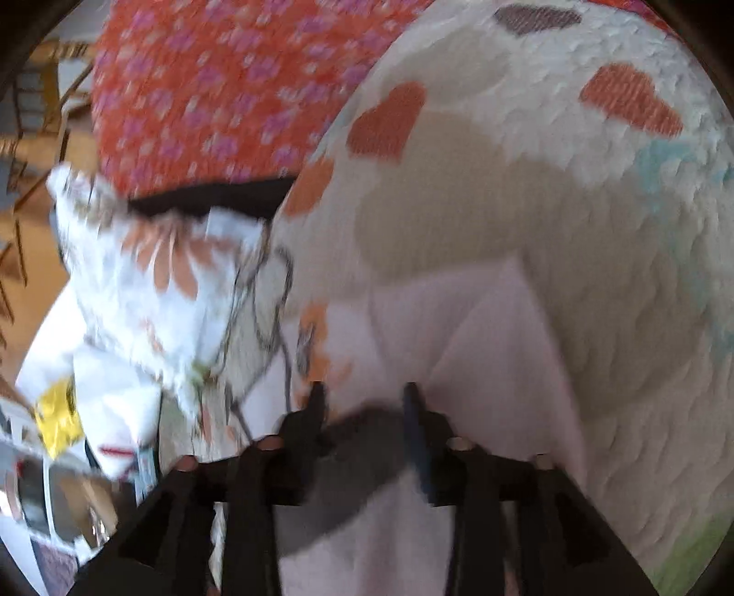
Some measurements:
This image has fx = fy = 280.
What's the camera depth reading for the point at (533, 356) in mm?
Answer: Its depth is about 94 mm.
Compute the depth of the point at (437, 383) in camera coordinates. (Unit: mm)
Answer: Its depth is about 123 mm.
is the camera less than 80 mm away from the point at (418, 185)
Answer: no
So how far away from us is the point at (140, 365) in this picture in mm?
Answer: It's roughly 447 mm from the lens.
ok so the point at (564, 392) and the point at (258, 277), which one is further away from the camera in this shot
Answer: Looks like the point at (258, 277).
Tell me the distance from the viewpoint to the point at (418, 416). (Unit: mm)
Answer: 92 mm or so.
